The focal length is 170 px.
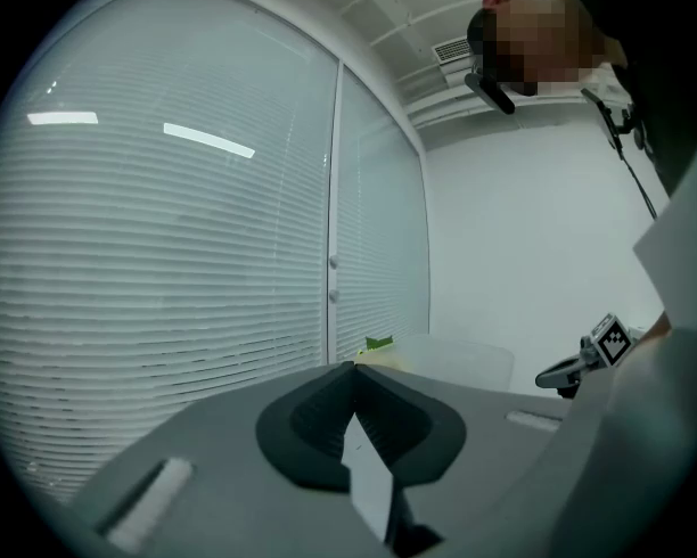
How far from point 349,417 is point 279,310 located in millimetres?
372

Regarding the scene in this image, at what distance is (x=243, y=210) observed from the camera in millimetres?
351

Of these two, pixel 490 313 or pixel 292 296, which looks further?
pixel 490 313

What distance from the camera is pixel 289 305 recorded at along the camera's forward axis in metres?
0.44

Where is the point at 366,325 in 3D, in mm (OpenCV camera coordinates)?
(70, 185, 671)

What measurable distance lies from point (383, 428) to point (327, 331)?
45.8cm

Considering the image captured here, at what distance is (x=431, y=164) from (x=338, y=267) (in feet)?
5.90

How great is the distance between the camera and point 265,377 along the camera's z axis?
377 mm

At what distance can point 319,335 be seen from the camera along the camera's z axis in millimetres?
507

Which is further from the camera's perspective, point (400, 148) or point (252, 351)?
point (400, 148)

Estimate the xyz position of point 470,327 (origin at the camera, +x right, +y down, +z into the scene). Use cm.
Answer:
(103.4, 41.0, 123.3)

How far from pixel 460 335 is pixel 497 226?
100.1cm

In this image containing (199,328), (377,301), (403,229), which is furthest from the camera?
(403,229)

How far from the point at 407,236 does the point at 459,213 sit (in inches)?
32.20

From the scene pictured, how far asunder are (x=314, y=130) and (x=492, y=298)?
5.293 feet

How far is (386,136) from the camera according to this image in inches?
35.43

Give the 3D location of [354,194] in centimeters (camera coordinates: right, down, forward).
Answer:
(2.4, -33.9, 64.3)

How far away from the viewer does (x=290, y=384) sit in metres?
0.08

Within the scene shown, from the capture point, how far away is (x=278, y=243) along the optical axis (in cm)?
42.0

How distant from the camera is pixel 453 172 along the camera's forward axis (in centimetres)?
139.4

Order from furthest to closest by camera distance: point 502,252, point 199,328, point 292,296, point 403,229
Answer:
point 502,252 → point 403,229 → point 292,296 → point 199,328

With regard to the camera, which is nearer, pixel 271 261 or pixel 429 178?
pixel 271 261

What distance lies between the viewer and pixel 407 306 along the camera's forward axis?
3.197 ft
